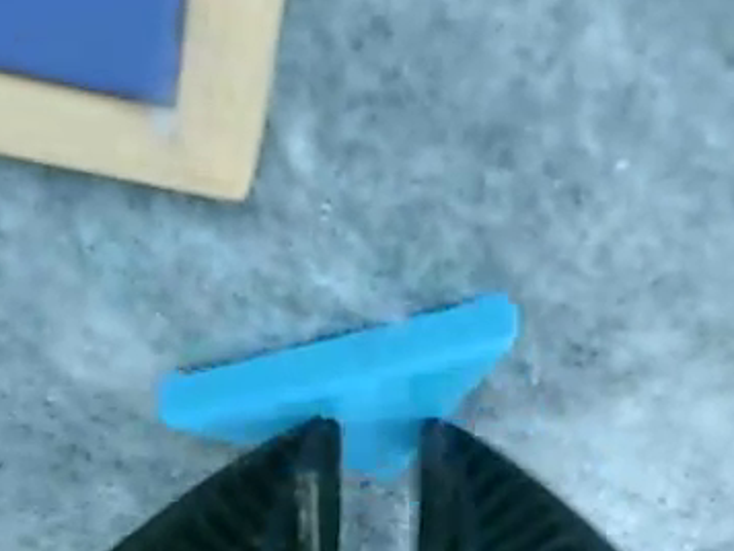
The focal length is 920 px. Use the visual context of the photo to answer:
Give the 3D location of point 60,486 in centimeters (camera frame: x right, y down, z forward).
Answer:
(-4.5, 3.1, 13.9)

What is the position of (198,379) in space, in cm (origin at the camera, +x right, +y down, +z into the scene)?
(-2.3, 1.4, 12.5)

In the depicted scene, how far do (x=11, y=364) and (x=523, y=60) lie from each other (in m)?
0.080

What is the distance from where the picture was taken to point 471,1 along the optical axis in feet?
0.334

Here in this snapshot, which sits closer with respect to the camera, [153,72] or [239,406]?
[153,72]

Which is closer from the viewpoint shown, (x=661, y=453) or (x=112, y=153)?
(x=112, y=153)

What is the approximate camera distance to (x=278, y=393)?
0.122 meters

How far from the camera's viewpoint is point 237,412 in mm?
124

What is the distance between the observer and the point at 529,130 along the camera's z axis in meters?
0.109

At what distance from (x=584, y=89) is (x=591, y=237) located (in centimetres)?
1.9

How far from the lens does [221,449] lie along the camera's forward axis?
0.135m

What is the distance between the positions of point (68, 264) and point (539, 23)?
66 mm

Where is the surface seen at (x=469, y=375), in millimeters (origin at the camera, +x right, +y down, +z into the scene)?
(13, 13, 120)

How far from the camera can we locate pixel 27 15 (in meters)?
0.098

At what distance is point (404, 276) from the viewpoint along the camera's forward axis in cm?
11.9

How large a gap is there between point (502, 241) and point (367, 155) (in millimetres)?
20

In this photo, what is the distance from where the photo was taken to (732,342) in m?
0.121

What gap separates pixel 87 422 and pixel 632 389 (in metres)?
0.076

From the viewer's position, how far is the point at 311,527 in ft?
0.361

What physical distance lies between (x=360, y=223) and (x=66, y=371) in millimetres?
47

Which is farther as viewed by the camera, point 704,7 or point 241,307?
point 241,307
